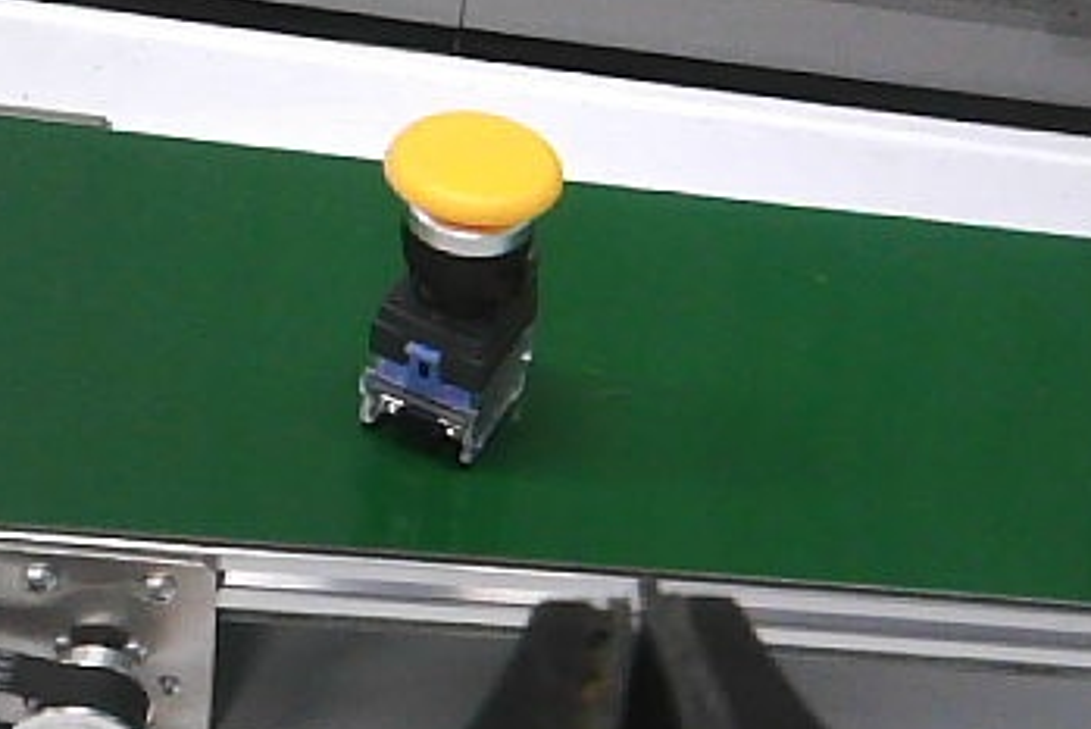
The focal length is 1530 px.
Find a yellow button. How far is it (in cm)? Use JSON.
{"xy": [467, 167], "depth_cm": 32.7}
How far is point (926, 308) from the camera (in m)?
0.440
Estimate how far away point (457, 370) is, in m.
0.343
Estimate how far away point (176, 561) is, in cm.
33.1
